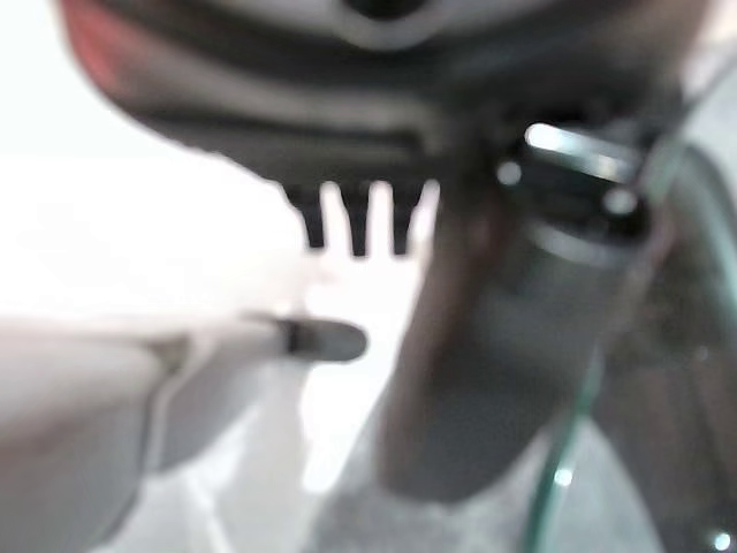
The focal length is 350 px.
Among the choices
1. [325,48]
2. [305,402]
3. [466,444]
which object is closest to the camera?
[325,48]

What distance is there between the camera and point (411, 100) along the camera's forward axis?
5.1 centimetres

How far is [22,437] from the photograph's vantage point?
9.2 cm

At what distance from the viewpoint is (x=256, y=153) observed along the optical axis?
0.219ft

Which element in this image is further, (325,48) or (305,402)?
(305,402)

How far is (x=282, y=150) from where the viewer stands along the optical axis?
0.064 m

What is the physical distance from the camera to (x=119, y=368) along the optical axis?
0.131 meters

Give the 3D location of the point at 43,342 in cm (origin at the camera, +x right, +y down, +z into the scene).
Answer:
(-11.4, 1.8, 11.5)

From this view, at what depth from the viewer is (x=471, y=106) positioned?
52 mm

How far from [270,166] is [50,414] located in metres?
0.101

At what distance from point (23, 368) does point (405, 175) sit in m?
0.124

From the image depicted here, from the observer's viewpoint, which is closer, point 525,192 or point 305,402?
point 525,192

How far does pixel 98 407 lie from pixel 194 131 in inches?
4.28

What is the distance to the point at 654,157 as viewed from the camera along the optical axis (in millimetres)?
60

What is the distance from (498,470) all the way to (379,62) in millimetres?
94

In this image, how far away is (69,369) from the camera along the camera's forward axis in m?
0.113

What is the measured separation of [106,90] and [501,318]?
0.075m

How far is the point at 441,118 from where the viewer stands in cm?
5.4

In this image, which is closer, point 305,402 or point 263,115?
point 263,115

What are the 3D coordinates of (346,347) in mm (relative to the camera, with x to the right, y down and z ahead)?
(-58, 84, 507)

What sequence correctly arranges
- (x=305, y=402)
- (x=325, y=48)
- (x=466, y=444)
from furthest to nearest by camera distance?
(x=305, y=402)
(x=466, y=444)
(x=325, y=48)

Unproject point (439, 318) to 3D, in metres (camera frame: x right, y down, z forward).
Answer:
(0.010, 0.006, 0.068)

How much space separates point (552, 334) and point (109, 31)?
0.085m
